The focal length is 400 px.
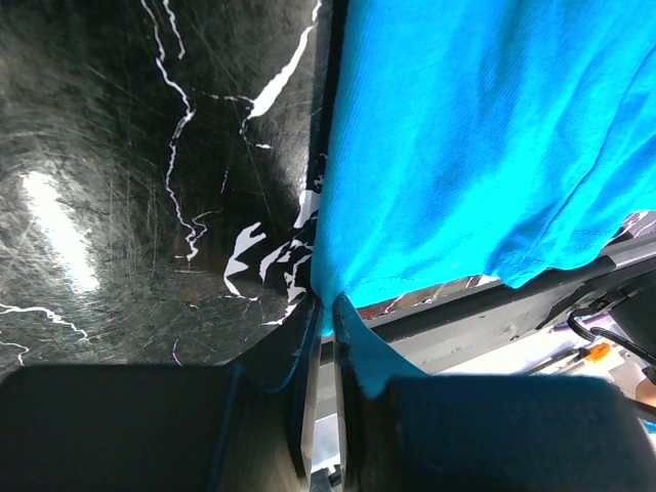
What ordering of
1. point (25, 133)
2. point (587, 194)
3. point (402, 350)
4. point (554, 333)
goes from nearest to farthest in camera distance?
point (25, 133), point (587, 194), point (402, 350), point (554, 333)

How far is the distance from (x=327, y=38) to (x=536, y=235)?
12.7 cm

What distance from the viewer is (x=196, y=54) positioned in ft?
0.211

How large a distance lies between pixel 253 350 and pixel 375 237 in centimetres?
5.4

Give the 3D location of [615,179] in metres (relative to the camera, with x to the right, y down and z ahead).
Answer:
(0.112, -0.027, 0.154)

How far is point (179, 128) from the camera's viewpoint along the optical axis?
0.074 m

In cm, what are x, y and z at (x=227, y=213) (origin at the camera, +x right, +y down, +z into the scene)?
(-2.5, -0.9, 9.7)

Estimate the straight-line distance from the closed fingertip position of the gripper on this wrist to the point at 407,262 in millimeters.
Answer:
34

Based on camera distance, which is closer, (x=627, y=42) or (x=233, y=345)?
(x=627, y=42)

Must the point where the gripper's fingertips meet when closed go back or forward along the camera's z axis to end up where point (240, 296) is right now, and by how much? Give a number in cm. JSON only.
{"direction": "back", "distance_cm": 1.9}

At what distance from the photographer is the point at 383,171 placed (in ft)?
0.335

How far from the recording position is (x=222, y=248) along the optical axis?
10.6 cm

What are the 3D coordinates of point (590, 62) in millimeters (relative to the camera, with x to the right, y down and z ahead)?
(66, -47, 100)

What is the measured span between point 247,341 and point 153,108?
0.109 m

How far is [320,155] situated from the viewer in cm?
9.4

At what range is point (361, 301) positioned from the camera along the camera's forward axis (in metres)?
0.159

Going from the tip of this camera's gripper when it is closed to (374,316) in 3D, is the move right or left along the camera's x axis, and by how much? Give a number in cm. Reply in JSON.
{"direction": "right", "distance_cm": 2.4}

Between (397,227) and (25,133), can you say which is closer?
(25,133)

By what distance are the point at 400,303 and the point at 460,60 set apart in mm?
130

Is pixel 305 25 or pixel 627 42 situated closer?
pixel 305 25

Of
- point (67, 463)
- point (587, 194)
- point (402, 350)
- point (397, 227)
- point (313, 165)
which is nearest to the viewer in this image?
point (67, 463)

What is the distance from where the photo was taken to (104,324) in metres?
0.112

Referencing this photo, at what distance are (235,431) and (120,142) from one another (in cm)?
5.5

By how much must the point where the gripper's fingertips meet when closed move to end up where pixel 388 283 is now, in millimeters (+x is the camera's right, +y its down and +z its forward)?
(25, -6, 8)

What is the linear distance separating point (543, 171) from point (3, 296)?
157mm

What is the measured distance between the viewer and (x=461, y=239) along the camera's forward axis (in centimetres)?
15.2

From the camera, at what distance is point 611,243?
0.975ft
